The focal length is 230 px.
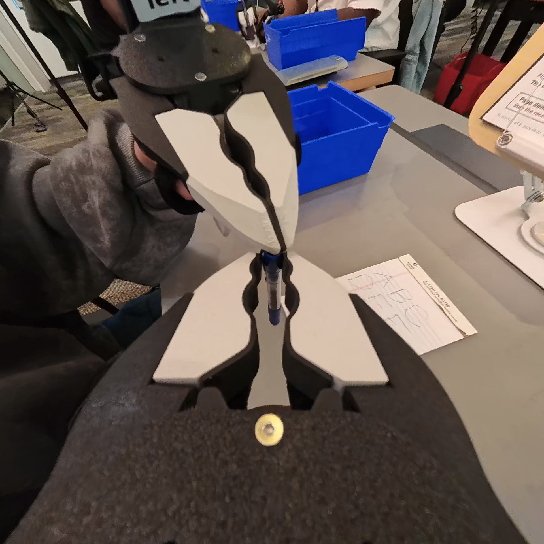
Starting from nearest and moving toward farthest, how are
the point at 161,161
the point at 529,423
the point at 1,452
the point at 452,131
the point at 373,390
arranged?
the point at 373,390 < the point at 161,161 < the point at 1,452 < the point at 529,423 < the point at 452,131

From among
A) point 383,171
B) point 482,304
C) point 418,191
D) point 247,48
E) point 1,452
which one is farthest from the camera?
point 383,171

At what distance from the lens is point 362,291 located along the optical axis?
1.029ft

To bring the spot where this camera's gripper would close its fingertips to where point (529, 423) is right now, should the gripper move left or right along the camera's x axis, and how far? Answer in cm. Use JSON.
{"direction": "right", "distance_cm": 24.9}

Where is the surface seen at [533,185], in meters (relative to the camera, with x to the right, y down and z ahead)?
(0.372, -0.123, 0.325)

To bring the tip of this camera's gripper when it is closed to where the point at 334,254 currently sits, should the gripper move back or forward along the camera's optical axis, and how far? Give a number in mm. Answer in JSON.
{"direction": "forward", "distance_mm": 213}

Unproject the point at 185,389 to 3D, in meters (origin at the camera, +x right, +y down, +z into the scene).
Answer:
(-0.023, 0.031, 0.061)

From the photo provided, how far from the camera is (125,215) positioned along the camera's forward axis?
0.813 feet

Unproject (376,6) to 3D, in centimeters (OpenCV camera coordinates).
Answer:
(37.1, -94.5, 81.1)

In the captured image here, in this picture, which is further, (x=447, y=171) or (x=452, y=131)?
(x=452, y=131)

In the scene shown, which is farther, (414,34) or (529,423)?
(414,34)

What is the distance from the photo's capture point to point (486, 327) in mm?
274

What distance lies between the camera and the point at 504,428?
0.720ft

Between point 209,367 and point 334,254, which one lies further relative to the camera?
point 334,254

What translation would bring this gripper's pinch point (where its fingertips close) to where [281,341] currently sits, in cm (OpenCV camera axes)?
(1.2, 9.7, 14.2)

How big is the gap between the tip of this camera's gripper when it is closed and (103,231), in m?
0.214

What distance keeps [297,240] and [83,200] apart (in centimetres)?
27.8

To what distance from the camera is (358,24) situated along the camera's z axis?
705mm

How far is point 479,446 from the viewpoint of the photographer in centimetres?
21.4

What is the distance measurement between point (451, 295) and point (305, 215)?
24.6 centimetres

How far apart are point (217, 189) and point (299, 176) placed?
1.078ft

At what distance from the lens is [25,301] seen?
0.275 metres

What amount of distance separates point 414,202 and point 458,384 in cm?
29.8

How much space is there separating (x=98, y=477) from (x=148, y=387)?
0.020m

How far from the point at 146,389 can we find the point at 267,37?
1.132 meters

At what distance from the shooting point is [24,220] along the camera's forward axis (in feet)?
0.822

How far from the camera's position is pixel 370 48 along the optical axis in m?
1.004
